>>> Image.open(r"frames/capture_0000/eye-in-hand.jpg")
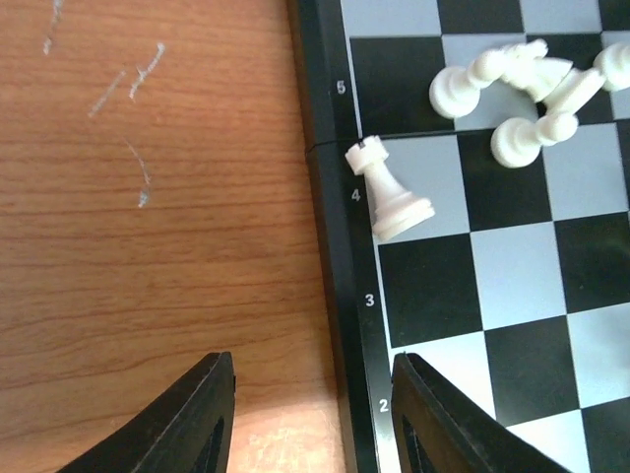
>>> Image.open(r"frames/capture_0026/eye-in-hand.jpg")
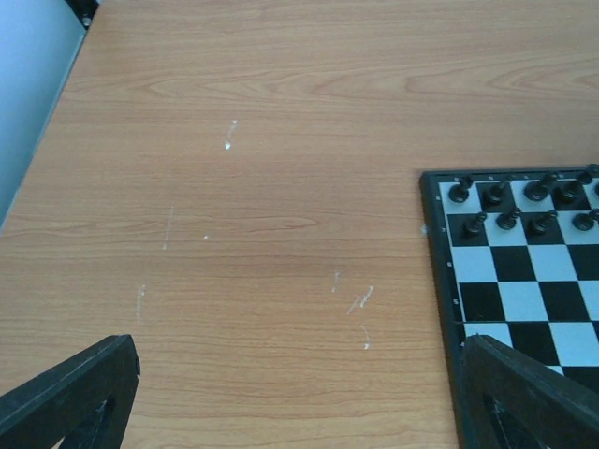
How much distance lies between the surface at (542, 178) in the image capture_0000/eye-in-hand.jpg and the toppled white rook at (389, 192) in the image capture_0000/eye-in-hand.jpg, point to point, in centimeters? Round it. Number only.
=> 6
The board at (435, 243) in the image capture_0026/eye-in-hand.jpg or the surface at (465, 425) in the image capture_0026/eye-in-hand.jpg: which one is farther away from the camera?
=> board at (435, 243) in the image capture_0026/eye-in-hand.jpg
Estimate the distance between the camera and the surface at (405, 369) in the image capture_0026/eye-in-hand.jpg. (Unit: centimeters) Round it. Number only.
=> 29
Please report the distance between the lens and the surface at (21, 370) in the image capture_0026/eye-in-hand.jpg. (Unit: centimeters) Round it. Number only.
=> 31
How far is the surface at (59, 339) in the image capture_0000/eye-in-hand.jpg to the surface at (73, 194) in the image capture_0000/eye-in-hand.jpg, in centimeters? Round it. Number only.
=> 4
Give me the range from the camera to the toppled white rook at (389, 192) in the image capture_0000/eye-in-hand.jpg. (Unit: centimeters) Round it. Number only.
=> 12
